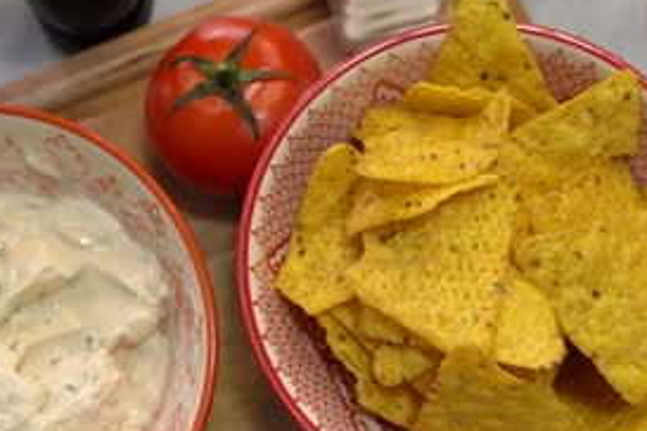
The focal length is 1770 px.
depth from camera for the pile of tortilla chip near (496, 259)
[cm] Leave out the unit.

58.0

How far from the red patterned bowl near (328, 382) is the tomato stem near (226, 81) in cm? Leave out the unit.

11.0

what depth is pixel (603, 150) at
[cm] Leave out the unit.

59.2

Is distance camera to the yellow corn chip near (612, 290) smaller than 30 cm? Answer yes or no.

no

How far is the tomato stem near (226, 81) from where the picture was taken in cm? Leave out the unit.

61.4

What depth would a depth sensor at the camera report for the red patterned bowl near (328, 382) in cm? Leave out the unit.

61.1

